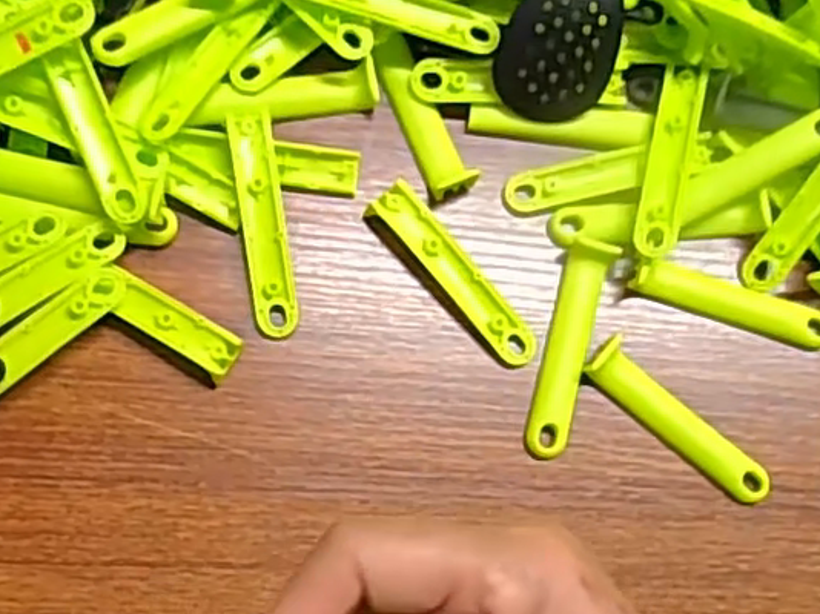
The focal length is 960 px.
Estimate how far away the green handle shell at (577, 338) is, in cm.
33.6
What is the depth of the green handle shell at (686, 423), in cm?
33.4
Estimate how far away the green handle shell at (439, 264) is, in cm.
33.3
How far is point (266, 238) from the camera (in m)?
0.325
